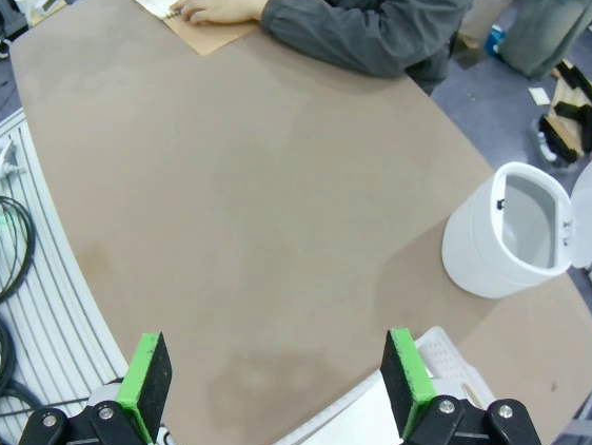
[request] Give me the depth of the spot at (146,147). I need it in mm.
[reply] 529 millimetres
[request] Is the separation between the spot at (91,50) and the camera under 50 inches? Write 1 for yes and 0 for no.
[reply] 1
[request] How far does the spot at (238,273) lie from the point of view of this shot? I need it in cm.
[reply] 47.3 centimetres
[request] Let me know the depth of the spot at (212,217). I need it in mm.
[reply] 497 millimetres
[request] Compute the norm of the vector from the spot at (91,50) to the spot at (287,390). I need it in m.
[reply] 0.669 metres
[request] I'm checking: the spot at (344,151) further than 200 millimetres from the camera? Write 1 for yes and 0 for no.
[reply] 1
